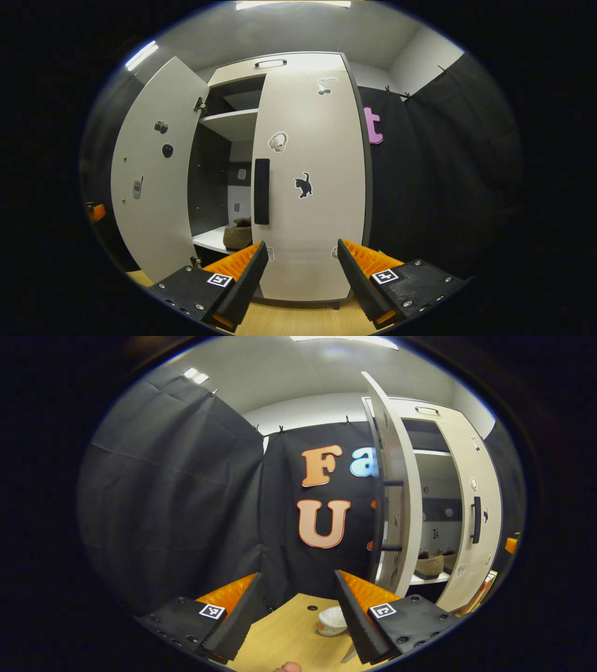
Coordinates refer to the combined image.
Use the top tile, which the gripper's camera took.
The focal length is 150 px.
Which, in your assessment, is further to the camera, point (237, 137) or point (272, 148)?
point (237, 137)

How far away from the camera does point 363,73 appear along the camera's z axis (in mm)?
1440

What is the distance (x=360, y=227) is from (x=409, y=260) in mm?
822

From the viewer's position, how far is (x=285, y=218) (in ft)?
1.03

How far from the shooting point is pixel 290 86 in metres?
0.37

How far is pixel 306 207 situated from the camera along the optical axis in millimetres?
316

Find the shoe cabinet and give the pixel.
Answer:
(275, 63)

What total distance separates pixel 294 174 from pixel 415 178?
839 millimetres

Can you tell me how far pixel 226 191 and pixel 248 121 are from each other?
385mm

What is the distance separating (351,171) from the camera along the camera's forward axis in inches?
12.63

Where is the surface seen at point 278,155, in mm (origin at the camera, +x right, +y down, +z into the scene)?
(-49, -40, 338)

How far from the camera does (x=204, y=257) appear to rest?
395 millimetres

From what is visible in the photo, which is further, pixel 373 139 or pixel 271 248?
pixel 373 139

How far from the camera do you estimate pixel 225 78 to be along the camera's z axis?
41.8cm

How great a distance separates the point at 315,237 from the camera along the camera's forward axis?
30.4 cm

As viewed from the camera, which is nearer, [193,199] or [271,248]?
[271,248]

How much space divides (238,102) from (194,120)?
27.6 cm

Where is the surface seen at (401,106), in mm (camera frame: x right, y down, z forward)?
(786, -569, 851)
